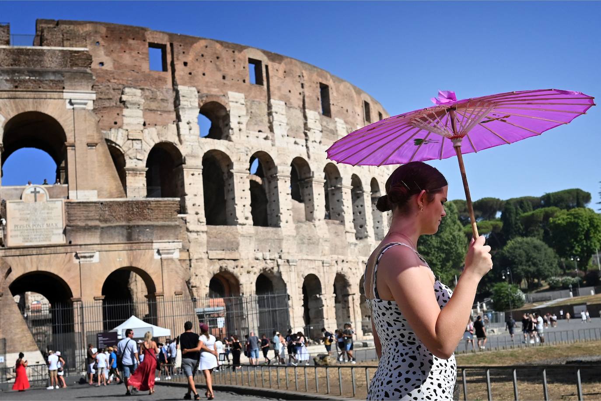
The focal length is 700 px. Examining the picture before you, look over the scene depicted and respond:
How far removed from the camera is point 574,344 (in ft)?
68.4

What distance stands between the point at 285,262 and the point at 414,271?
2502cm

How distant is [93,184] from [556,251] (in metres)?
59.2

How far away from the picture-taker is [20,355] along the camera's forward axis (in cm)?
1534

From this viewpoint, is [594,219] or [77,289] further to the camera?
[594,219]

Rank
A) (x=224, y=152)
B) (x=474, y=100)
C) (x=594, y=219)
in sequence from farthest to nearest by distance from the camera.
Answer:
(x=594, y=219), (x=224, y=152), (x=474, y=100)

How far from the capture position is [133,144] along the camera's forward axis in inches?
953

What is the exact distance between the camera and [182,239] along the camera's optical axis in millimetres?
24125

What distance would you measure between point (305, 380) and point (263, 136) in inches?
704

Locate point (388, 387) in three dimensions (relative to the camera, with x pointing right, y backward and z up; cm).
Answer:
(28, -226, -60)

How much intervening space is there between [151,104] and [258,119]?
450 centimetres

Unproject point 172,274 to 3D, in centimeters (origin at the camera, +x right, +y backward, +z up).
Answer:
(-361, -1967, -208)

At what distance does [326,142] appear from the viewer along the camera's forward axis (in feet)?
98.2

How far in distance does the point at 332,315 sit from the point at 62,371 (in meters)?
14.5

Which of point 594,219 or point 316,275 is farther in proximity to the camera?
point 594,219

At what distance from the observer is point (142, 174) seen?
2438 cm

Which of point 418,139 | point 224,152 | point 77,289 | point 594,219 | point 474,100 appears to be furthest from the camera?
point 594,219

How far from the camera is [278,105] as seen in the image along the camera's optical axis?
28062 millimetres

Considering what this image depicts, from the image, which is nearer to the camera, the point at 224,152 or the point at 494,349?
the point at 494,349

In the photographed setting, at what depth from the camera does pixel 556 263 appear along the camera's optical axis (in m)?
65.2

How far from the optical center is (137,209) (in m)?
19.7

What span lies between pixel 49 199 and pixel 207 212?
10905 mm

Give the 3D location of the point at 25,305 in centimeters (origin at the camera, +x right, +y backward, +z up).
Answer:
(-1501, -3816, -571)
